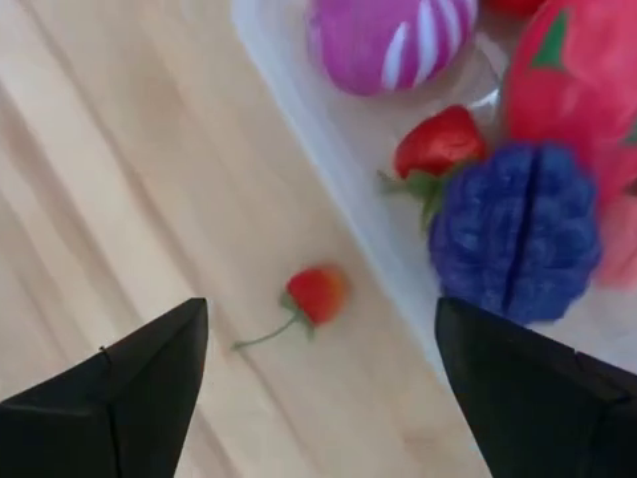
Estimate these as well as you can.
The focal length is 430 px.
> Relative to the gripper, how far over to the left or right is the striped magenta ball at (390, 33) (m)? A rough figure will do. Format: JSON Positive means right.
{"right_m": 0.02}
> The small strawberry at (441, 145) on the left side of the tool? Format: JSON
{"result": false}
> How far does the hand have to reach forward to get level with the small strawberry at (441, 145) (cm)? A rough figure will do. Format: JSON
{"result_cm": 5}
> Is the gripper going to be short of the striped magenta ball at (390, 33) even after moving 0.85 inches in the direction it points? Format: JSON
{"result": true}
